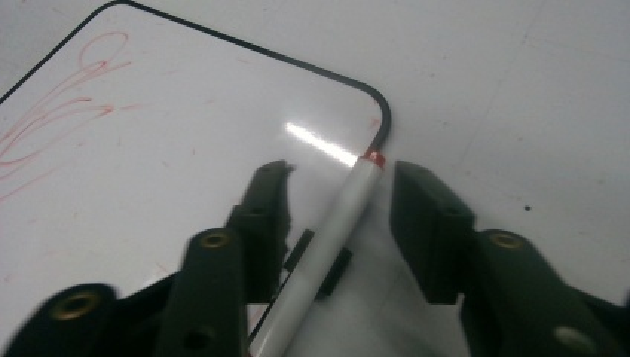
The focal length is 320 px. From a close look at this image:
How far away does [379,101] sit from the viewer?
13.4cm

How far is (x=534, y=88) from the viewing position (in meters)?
0.128

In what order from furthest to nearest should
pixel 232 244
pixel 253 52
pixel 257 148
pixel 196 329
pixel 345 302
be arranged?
pixel 253 52, pixel 257 148, pixel 345 302, pixel 232 244, pixel 196 329

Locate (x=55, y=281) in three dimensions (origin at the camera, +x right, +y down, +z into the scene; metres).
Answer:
(-0.104, 0.042, 0.129)

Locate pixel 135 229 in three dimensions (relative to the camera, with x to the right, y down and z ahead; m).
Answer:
(-0.073, 0.021, 0.132)

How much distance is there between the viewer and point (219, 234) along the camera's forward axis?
72 millimetres

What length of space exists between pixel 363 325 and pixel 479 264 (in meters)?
0.054

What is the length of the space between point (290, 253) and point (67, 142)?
0.440 feet

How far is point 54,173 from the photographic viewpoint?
15.4cm

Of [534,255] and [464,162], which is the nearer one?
[534,255]

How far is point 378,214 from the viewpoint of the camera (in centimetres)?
11.9

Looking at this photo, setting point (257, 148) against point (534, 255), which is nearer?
point (534, 255)

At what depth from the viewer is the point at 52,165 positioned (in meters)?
0.156

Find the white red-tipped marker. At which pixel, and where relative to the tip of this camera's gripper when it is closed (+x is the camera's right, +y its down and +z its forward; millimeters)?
[327, 240], offset (-4, 14, -3)

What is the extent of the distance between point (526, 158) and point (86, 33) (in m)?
0.246

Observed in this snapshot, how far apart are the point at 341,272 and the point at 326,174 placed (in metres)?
0.037

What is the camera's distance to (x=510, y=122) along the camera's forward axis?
124 millimetres

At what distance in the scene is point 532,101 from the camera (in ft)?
0.413
